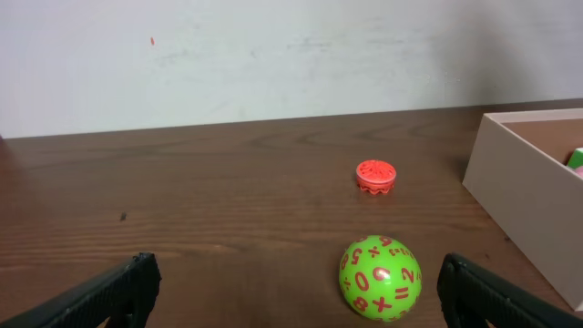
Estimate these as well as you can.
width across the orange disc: 5 cm
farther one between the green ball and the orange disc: the orange disc
